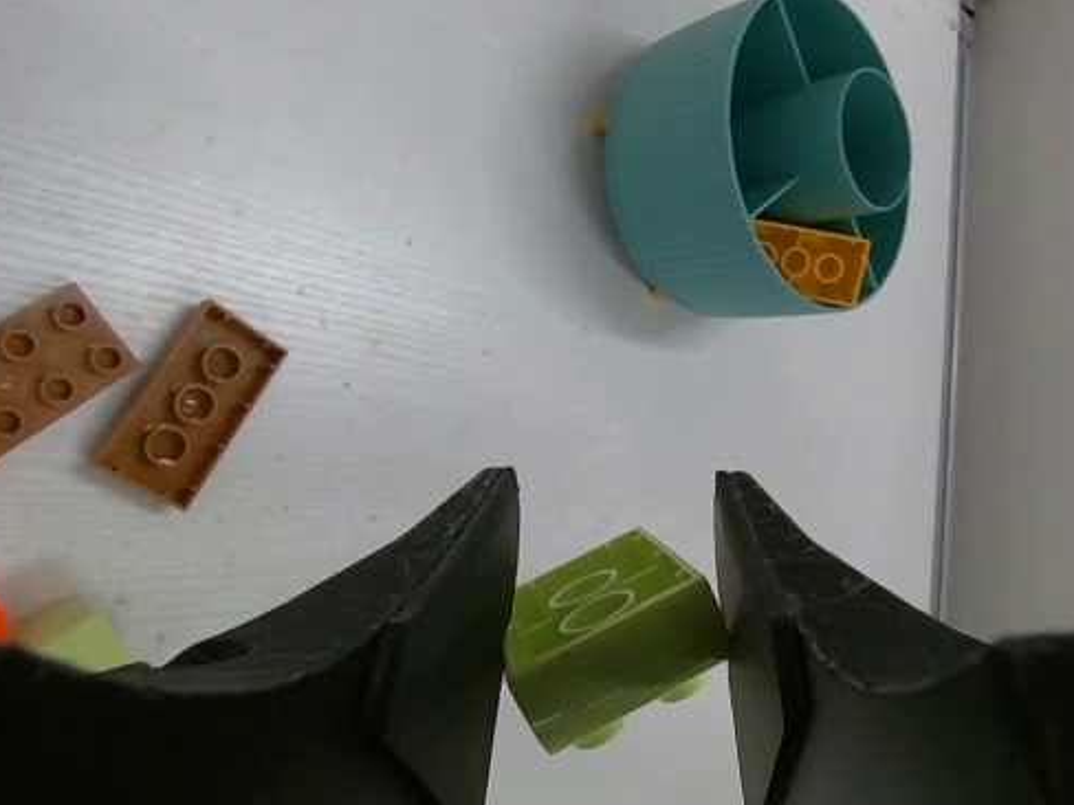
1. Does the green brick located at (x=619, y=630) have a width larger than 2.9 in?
No.
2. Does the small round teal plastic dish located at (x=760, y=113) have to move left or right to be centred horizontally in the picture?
left
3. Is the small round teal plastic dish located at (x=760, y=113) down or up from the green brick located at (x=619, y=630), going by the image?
up
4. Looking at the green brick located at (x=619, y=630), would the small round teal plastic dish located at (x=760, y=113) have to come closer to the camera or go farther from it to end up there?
closer
